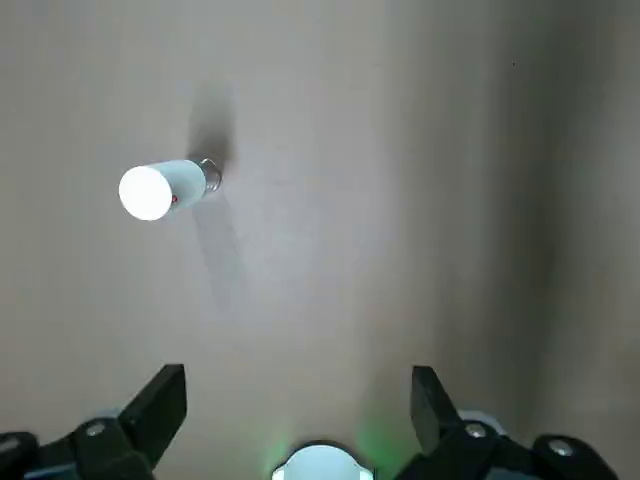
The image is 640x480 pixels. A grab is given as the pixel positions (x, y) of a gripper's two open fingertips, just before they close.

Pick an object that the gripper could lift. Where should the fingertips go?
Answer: [[143, 156], [171, 222]]

